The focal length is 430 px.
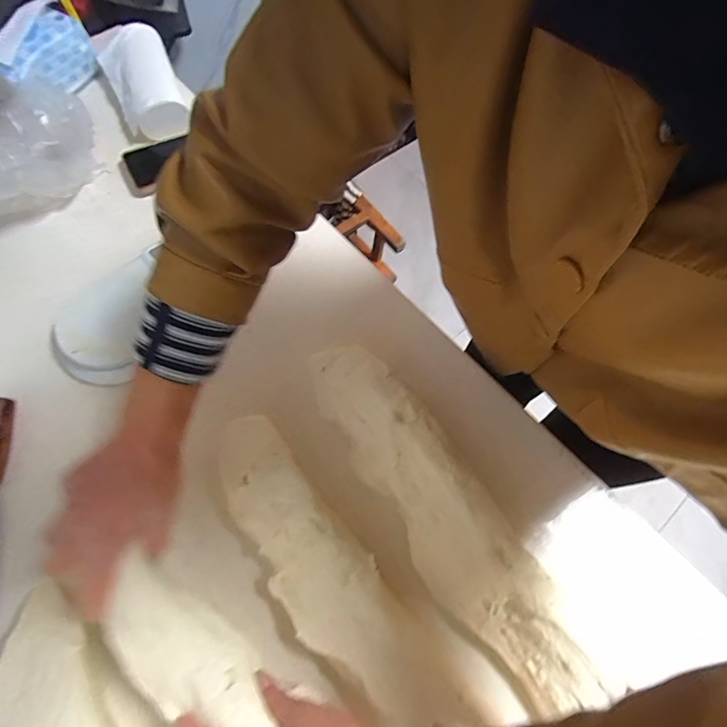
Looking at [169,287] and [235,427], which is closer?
[169,287]

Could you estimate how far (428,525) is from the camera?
41.3 cm

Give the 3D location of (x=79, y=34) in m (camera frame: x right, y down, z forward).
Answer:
(-0.416, -0.479, 0.627)

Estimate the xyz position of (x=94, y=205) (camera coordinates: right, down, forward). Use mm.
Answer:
(-370, -217, 589)

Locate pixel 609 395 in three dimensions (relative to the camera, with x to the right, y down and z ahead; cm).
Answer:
(16.9, 2.2, 30.0)

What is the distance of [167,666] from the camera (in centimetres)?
33.1

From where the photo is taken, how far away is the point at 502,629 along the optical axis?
39.0 centimetres

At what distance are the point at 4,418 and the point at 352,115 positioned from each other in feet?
1.534

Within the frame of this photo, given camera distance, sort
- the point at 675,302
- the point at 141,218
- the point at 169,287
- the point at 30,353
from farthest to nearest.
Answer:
1. the point at 141,218
2. the point at 30,353
3. the point at 169,287
4. the point at 675,302

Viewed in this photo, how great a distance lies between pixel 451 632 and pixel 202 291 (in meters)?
0.382

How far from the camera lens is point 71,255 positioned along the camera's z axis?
0.557 m

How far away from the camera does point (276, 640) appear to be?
1.341 feet

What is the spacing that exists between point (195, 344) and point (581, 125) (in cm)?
27.5

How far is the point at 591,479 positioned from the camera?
468mm

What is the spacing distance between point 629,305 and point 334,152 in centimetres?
18.6

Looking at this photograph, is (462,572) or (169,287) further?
(462,572)

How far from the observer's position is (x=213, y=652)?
1.117ft

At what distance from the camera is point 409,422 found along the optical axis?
424 millimetres

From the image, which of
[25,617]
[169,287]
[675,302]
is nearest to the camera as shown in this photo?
[675,302]

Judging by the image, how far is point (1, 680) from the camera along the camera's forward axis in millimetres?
349

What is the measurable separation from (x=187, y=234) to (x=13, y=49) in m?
0.538

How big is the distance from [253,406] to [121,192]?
0.382 m

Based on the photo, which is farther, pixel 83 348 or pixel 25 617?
pixel 83 348
